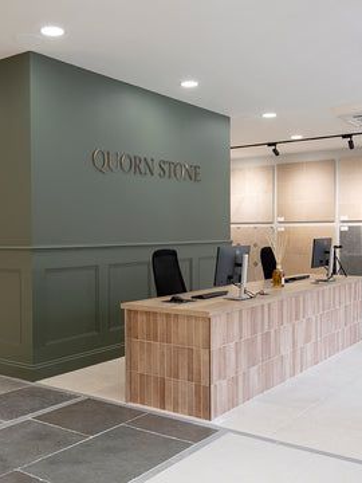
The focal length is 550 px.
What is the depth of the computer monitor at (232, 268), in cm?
449.2
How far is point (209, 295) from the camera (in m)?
4.46
